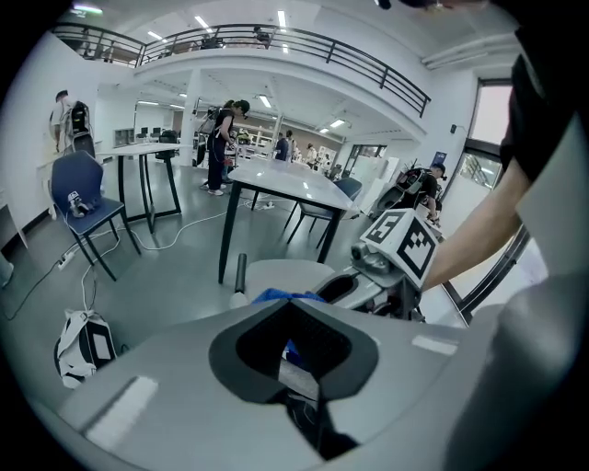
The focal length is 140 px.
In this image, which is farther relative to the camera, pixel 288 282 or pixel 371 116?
pixel 371 116

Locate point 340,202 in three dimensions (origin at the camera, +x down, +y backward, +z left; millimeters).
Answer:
(-155, -638, -237)

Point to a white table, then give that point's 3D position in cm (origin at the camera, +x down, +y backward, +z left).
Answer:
[277, 179], at (-26.9, -64.8, 6.9)

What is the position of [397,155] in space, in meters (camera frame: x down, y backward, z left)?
(-2.131, -2.905, -2.832)

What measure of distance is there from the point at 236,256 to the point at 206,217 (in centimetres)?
67.6

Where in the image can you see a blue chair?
(87, 198)

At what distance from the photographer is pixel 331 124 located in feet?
12.45

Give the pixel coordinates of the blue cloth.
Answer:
(270, 295)

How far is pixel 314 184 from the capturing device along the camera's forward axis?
2.643ft

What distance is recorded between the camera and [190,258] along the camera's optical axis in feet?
3.04

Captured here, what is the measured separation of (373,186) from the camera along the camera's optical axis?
3331 millimetres

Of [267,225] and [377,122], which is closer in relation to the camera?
[267,225]

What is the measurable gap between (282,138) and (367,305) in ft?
12.15

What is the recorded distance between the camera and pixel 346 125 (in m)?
3.62

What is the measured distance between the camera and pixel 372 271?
154 mm

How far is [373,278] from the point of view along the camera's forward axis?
0.14 metres

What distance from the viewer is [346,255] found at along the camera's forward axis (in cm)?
161.8

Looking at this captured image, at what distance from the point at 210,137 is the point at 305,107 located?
3.38 m

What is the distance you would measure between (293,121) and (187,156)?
3589 millimetres

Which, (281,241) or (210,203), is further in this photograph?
(210,203)
